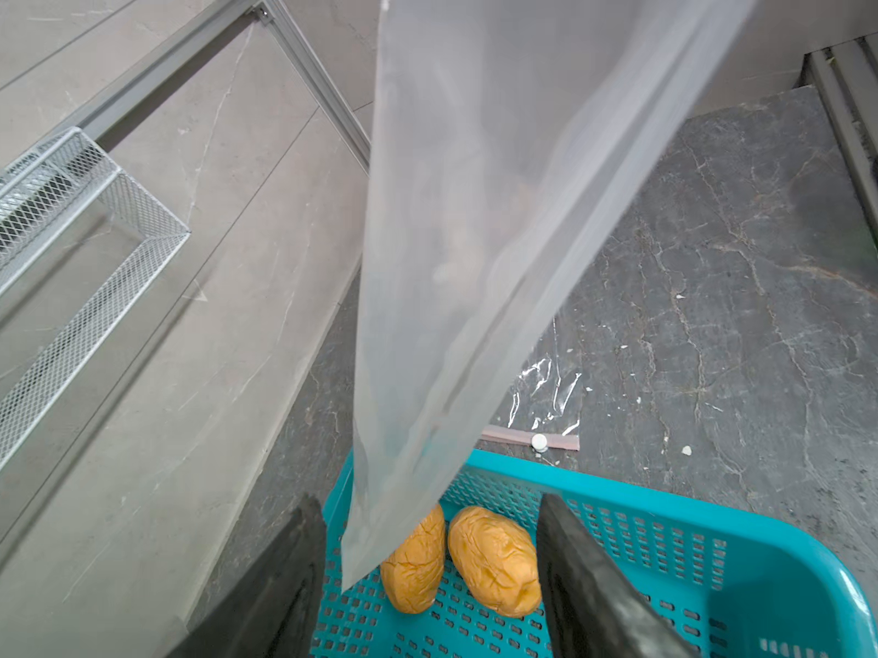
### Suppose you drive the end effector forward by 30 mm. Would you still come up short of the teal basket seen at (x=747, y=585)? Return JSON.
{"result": true}

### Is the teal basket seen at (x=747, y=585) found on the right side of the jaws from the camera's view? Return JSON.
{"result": true}

